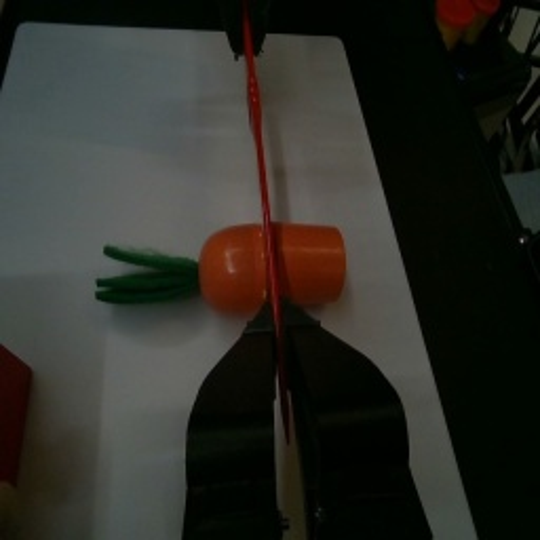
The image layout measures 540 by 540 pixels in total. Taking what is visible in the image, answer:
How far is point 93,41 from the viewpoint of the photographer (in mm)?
223

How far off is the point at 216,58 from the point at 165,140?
2.49 inches

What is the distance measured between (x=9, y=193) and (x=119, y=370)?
100 millimetres

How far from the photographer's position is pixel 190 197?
0.191 m

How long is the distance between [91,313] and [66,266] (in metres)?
0.025

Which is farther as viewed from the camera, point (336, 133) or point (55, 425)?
point (336, 133)

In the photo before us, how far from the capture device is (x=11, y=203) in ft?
0.575

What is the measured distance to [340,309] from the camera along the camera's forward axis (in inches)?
6.95

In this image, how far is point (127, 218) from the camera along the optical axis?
0.597ft

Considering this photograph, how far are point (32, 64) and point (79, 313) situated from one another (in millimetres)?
137

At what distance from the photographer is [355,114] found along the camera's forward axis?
22.5 cm

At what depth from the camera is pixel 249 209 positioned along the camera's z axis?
0.191 m

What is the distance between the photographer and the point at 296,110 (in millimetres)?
220

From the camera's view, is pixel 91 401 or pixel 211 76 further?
pixel 211 76

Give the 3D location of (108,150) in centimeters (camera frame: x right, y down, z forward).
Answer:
(-9.7, -5.4, 19.5)

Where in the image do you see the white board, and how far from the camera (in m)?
(106, 150), 0.195 m

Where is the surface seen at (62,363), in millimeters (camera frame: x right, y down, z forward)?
(-96, 32, 151)
